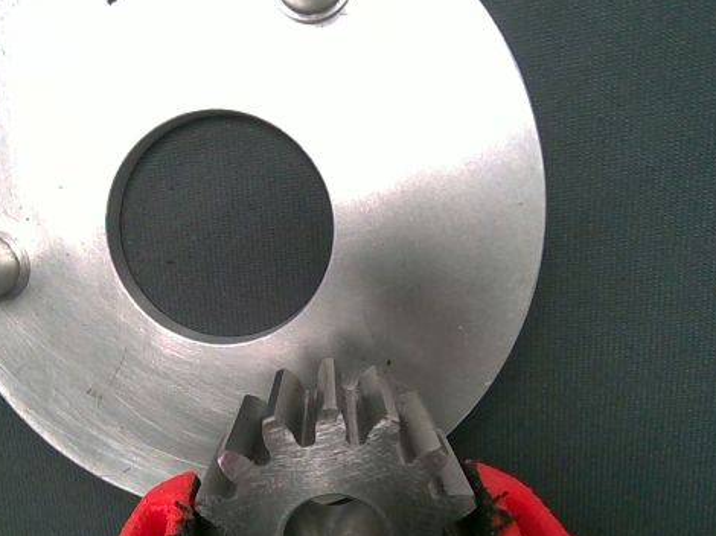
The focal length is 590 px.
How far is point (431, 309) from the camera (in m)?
0.124
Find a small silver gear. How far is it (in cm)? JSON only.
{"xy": [337, 494], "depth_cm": 8.5}
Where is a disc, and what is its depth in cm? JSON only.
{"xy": [401, 95], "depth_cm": 11.5}
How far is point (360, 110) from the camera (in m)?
0.117
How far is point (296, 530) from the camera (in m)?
0.091
